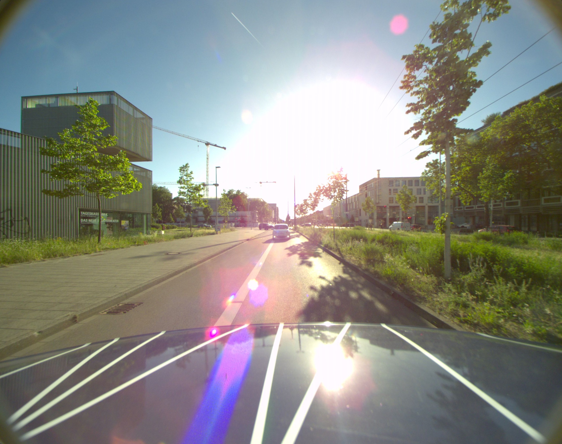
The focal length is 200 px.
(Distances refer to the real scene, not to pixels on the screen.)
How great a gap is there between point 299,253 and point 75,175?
11.7 metres

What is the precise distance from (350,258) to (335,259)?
0.66 metres

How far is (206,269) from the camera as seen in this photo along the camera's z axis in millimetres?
7574

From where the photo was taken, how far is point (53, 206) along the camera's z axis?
13.5 m

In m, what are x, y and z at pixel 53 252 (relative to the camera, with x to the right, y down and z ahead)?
(-9.30, 1.17, 8.01)

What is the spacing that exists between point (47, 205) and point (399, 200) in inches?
1243

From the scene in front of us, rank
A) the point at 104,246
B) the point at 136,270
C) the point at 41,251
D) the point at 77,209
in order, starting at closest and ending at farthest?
the point at 136,270 → the point at 41,251 → the point at 104,246 → the point at 77,209

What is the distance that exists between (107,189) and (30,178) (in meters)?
6.14

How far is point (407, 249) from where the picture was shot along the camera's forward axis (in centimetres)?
723

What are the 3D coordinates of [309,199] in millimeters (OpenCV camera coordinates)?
(3335, -2979, 23993)

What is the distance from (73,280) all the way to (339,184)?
43.6 feet

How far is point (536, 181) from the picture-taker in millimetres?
22372

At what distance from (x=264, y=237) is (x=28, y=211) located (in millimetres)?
17258

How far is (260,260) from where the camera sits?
9.03 meters

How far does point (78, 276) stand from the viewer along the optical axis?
5946mm

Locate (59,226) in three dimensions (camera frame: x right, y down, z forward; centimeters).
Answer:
(-1565, 18, 1388)

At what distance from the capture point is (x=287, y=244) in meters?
15.3

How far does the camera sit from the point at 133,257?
906 cm

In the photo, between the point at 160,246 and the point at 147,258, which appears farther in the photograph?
the point at 160,246

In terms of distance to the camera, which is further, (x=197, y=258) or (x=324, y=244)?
(x=324, y=244)

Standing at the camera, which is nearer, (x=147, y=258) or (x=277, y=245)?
(x=147, y=258)

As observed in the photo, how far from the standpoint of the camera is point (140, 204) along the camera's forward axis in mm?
20858

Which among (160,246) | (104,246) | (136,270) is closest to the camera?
(136,270)
